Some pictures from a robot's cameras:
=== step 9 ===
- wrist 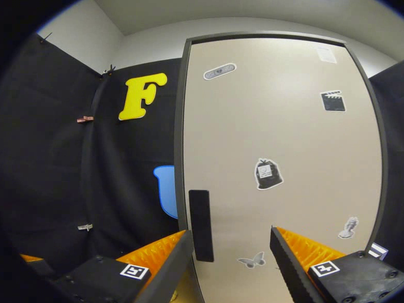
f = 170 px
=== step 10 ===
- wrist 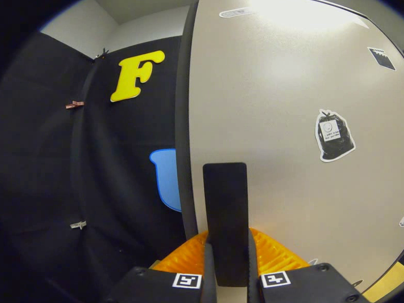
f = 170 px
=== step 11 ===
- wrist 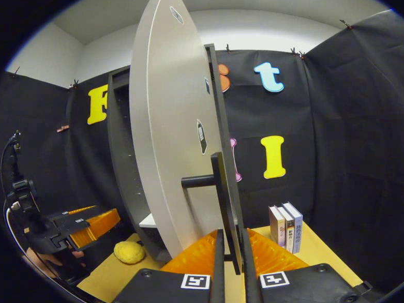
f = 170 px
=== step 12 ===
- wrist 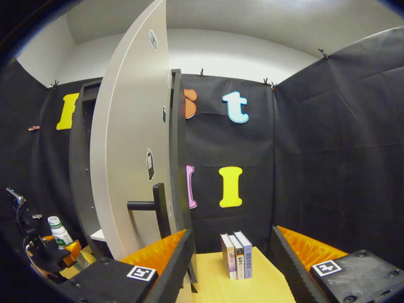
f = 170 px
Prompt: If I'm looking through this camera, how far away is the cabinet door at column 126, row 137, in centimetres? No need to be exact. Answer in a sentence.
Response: The cabinet door at column 126, row 137 has a depth from the camera of 16 cm.

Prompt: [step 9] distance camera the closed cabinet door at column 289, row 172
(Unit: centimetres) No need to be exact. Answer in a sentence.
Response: The range from the camera to the closed cabinet door at column 289, row 172 is 21 cm.

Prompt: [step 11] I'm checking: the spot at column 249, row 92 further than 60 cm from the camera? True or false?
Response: True.

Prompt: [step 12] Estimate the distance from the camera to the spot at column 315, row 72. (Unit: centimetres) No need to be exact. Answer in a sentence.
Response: The depth of the spot at column 315, row 72 is 66 cm.

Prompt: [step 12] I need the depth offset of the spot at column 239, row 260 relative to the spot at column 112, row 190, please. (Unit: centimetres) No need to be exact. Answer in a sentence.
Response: The additional distance from the camera to the spot at column 239, row 260, beyond the spot at column 112, row 190, is 40 cm.

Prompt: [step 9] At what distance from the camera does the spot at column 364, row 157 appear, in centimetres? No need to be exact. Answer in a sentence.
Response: The spot at column 364, row 157 is at a depth of 18 cm.

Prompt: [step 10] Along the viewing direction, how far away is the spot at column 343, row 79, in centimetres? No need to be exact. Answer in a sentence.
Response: The spot at column 343, row 79 has a depth from the camera of 10 cm.

